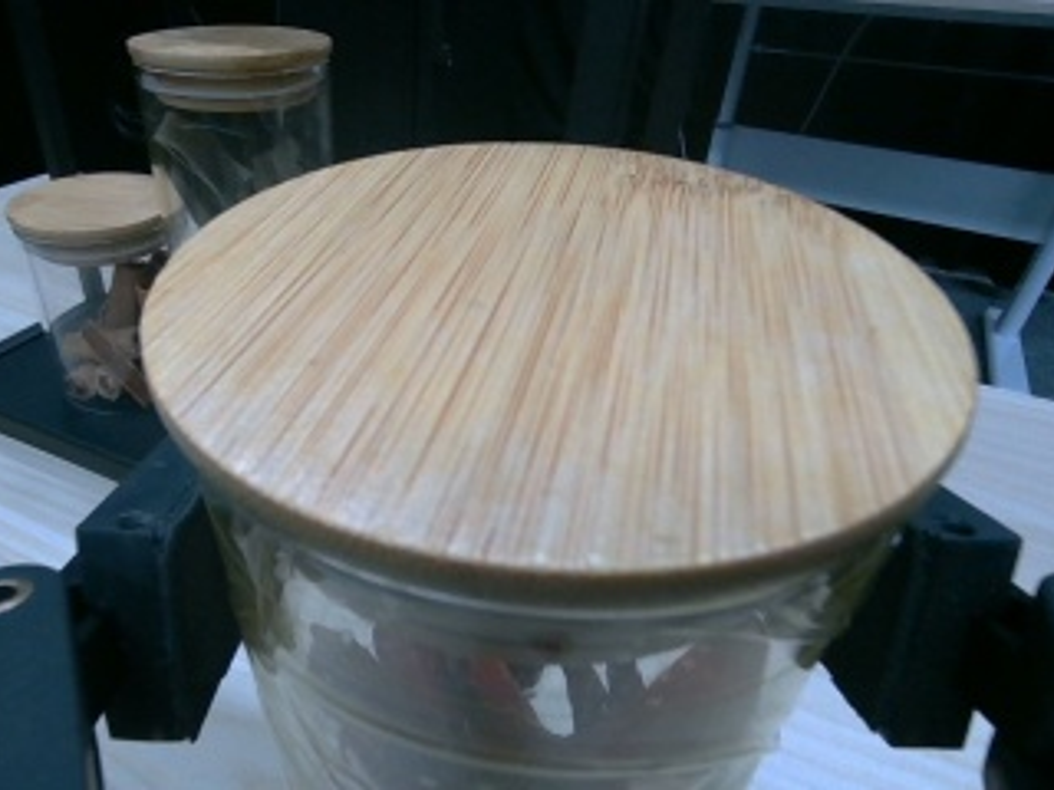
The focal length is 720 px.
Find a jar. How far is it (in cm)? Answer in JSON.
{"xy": [87, 222], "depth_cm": 27.4}
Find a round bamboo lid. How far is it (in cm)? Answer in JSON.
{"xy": [554, 370], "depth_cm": 5.5}
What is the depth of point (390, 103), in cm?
172.0
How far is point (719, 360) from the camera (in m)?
0.06
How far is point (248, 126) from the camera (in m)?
0.24
